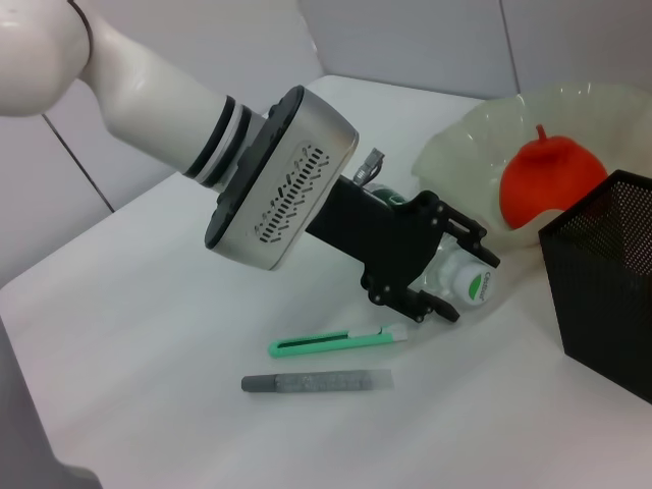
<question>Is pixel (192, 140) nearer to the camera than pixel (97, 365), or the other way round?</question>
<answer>pixel (192, 140)</answer>
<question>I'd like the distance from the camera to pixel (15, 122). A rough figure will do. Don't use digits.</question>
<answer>thirty-two inches</answer>
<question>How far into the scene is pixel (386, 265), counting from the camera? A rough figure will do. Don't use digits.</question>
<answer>seventeen inches</answer>
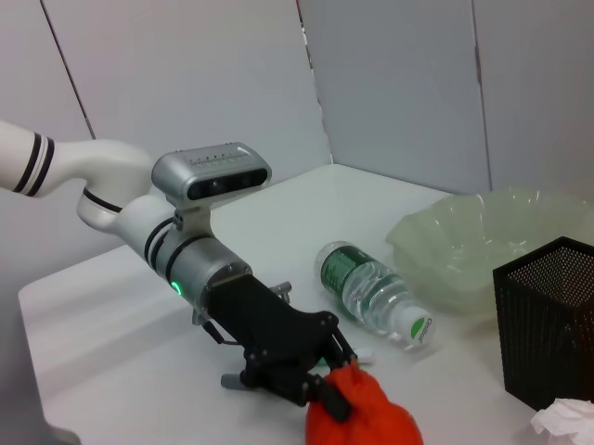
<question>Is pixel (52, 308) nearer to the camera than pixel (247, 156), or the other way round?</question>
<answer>pixel (247, 156)</answer>
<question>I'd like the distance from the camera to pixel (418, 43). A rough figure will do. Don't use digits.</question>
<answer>thirty-one inches</answer>
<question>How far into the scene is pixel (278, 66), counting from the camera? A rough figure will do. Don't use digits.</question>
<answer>forty inches</answer>
